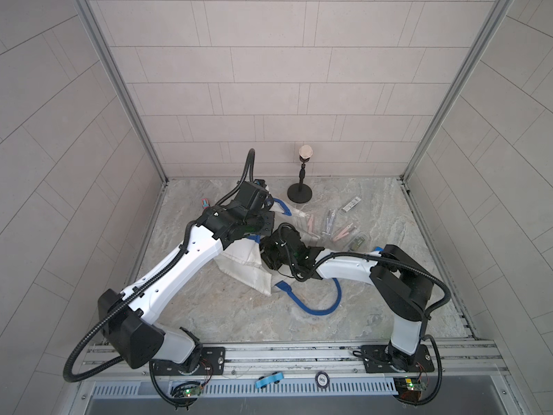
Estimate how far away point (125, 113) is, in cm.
95.9
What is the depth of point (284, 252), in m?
0.685
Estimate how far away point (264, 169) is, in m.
1.235
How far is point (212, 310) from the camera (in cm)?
83.5
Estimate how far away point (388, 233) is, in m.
1.031
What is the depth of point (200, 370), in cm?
72.1
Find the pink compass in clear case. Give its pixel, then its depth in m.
(341, 234), 1.016 m
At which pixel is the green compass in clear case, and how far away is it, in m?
(357, 243), 0.981 m
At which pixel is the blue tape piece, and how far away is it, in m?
(278, 376), 0.698 m
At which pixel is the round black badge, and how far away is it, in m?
(322, 378), 0.712 m
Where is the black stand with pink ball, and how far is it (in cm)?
(300, 192), 115.2 cm
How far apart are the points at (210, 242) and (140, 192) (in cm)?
75.0
